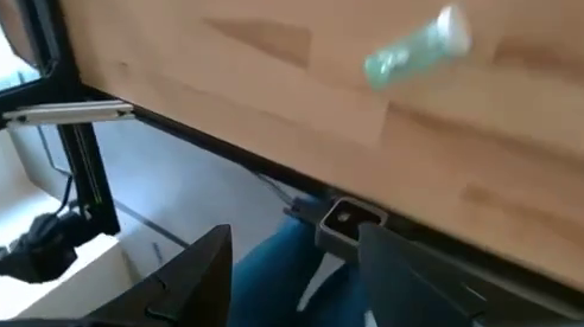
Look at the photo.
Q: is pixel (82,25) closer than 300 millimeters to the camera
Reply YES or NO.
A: NO
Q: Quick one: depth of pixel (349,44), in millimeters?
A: 290 millimeters
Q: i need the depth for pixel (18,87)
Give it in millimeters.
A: 461 millimeters
